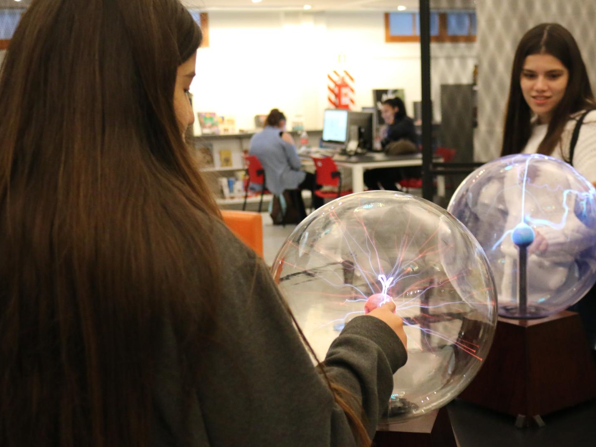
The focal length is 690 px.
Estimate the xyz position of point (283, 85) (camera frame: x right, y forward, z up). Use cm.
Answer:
(-25, 1216, 242)

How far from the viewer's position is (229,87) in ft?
38.8

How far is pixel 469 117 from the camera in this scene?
10.6ft

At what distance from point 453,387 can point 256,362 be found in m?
0.48

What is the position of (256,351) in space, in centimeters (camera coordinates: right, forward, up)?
(-4, 74, -14)

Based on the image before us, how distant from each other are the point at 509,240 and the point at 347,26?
38.3 feet

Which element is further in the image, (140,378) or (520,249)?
(520,249)

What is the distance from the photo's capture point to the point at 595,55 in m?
3.06

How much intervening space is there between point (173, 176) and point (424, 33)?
2291 millimetres

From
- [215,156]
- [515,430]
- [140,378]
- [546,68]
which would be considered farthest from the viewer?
[215,156]

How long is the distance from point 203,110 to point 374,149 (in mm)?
3425

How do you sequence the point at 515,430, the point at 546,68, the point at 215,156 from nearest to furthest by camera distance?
the point at 515,430 → the point at 546,68 → the point at 215,156

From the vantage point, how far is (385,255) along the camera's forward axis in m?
1.07

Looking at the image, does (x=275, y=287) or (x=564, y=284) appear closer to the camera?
(x=275, y=287)

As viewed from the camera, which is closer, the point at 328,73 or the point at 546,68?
the point at 546,68

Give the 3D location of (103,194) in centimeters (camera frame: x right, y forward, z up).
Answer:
(-20, 71, 3)

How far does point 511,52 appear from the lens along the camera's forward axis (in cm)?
305

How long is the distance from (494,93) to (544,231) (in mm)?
1779

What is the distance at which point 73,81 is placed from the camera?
740 mm

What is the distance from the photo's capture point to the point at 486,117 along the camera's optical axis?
306 cm

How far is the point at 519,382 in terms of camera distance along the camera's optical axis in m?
1.48

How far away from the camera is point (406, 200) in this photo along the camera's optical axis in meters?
1.11

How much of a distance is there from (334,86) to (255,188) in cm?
378
